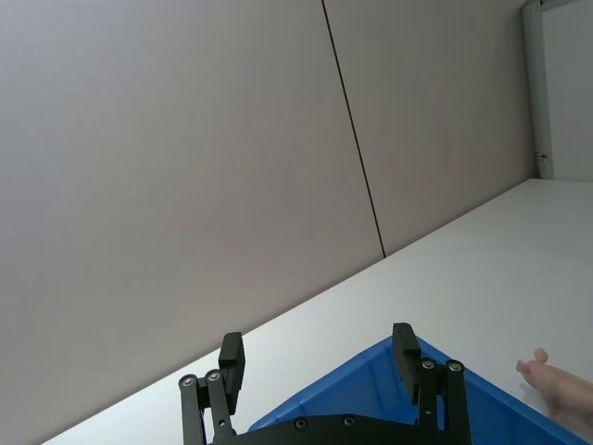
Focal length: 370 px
- I need the depth offset of the spot at (255,340) relative to the spot at (58,146), please.
A) 70 mm
B) 104 mm
- B
- How far back from the lens is the spot at (281,275)?
A) 217 mm
B) 569 mm
C) 352 mm
- B
- So how far away from us is the spot at (307,28) in this picture?
A) 1144 mm
B) 245 mm
C) 529 mm
- C
- How far back from the lens is the spot at (466,137)?
A) 74 mm
B) 327 mm
C) 686 mm
D) 155 mm
- C
- From the camera, how far is the spot at (216,286)?
A) 263 mm
B) 521 mm
- B
- The spot at (310,135): less than 280 mm from camera?
A) Yes
B) No
- B
- distance from the spot at (466,137) to the spot at (216,286)?
A) 527 mm
B) 849 mm
- A
